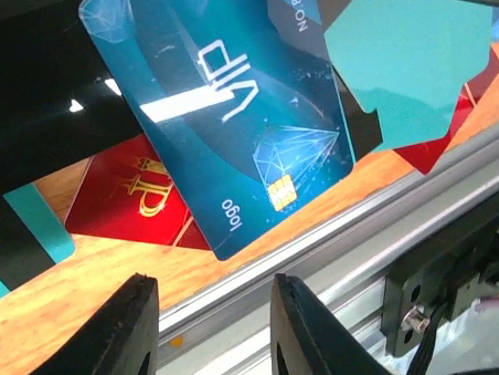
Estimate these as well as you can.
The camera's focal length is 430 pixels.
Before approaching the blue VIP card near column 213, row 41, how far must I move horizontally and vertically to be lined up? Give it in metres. 0.001 meters left, 0.050 meters up
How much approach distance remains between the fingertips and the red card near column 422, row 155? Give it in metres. 0.081 meters
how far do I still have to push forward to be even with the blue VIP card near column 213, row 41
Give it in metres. 0.031 meters
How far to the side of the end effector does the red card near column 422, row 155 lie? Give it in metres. 0.081 meters right
